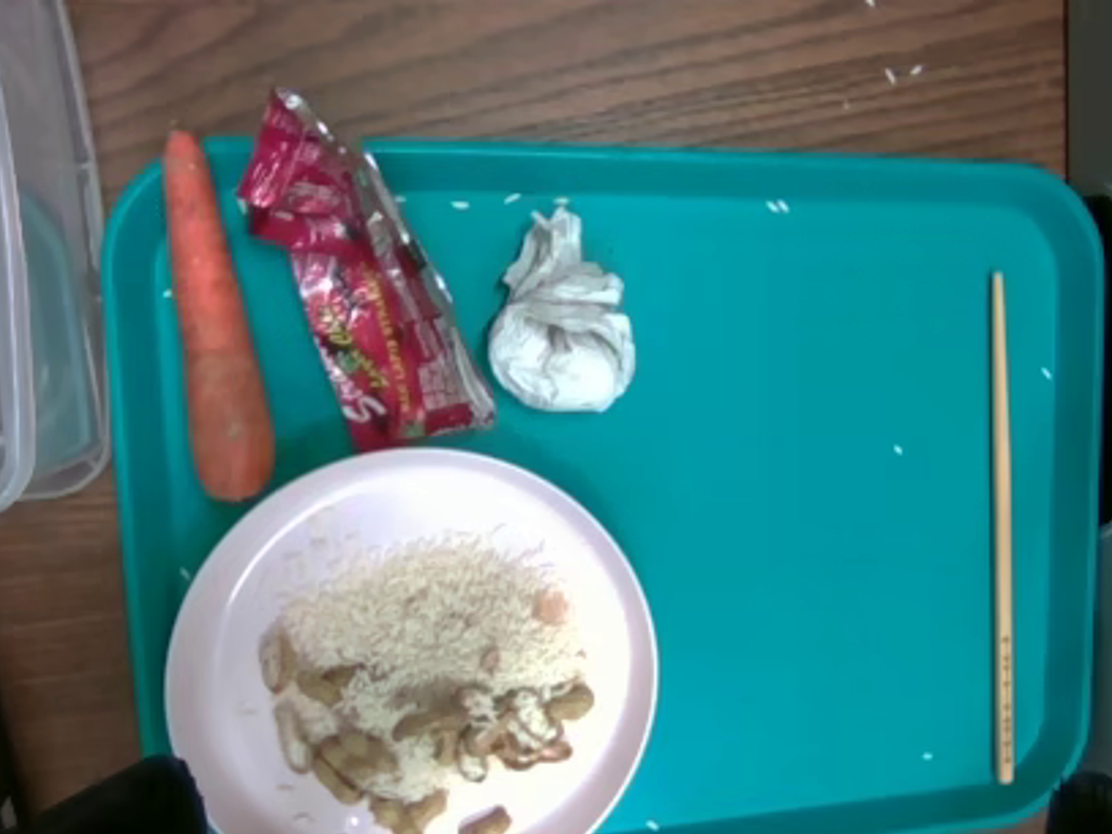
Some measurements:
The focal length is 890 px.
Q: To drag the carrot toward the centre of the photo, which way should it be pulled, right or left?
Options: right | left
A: right
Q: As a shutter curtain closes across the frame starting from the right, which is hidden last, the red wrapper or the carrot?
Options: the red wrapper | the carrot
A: the carrot
